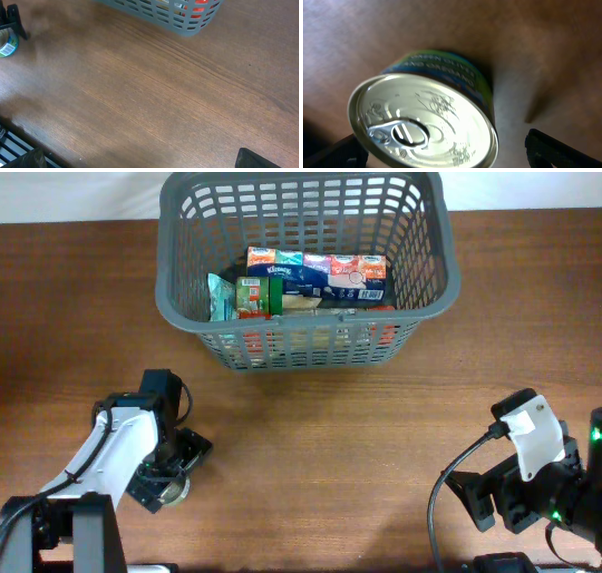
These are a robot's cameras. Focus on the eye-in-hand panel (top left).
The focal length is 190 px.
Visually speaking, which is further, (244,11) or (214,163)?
(244,11)

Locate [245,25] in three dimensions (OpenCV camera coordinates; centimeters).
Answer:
(22.5, -13.5, 44.6)

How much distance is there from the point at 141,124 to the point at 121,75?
0.119m

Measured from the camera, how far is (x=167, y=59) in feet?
1.412

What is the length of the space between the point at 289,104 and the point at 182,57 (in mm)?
239

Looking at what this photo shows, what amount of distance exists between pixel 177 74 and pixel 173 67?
0.75 inches

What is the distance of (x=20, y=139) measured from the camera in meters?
0.378

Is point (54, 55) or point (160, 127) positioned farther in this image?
point (54, 55)

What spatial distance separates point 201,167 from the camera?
0.362m

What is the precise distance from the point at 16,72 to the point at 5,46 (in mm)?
66

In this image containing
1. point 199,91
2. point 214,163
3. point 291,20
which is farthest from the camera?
point 291,20

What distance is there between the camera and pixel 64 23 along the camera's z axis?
472mm

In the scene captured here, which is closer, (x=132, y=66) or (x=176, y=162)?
(x=176, y=162)

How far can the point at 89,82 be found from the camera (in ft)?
1.387

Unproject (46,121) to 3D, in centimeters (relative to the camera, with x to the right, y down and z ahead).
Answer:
(-22.9, 8.3, 40.2)

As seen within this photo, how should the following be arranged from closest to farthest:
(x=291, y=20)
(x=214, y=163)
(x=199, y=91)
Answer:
(x=214, y=163) → (x=199, y=91) → (x=291, y=20)

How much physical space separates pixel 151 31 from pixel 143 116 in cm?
20.6

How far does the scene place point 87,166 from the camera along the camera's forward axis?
0.372 meters

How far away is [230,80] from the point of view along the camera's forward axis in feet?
1.344

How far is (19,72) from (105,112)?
0.240 meters

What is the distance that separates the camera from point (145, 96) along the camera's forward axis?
0.408 meters

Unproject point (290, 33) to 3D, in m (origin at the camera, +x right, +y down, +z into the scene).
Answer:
(0.320, -0.116, 0.436)

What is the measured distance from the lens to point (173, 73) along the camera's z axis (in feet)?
1.379
